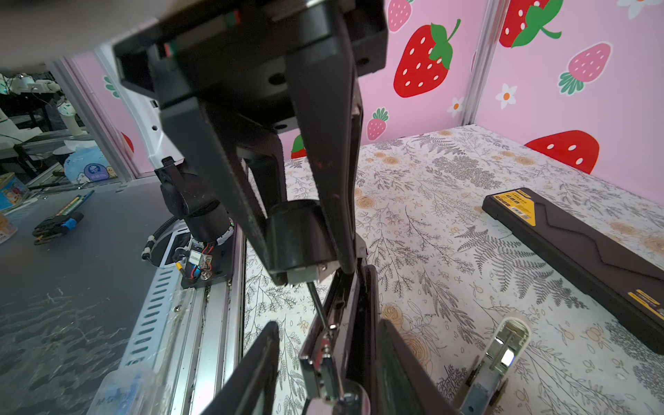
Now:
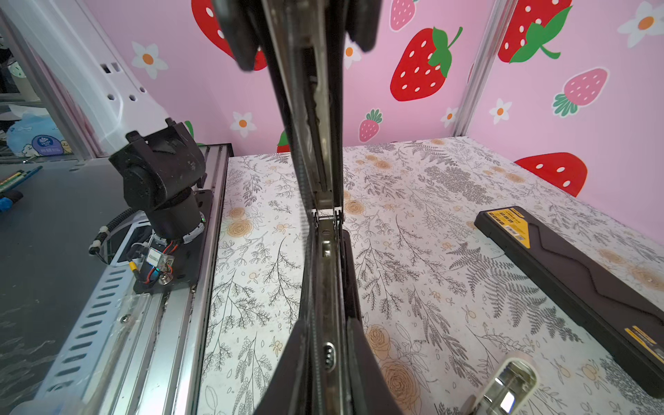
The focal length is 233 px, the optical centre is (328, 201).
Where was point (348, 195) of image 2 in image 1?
[359, 192]
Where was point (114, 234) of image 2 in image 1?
[159, 242]
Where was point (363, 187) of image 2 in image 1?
[374, 183]
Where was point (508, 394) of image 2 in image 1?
[508, 351]
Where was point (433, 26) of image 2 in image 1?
[431, 22]
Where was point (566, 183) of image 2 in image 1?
[579, 160]
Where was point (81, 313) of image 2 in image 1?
[142, 306]
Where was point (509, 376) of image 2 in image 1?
[507, 335]
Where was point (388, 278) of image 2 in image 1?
[399, 263]
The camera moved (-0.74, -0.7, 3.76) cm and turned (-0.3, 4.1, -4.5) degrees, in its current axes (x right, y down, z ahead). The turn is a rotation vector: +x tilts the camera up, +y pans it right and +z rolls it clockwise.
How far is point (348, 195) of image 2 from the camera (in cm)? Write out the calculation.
Match in image 1: (359, 192)
Lens distortion: small
With the camera's turn undone = (359, 192) rotated by (0.3, -4.1, 4.5) degrees = (343, 193)
Disparity in x = 343 - 348 = -5 px, too small to triangulate
Depth by eye ≈ 46.4 cm
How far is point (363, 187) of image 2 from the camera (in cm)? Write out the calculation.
Match in image 1: (374, 183)
Lens distortion: small
With the camera's turn undone = (374, 183) rotated by (0.3, -4.1, 4.5) degrees = (358, 185)
Disparity in x = 358 - 363 = -5 px, too small to triangulate
Depth by eye ≈ 48.9 cm
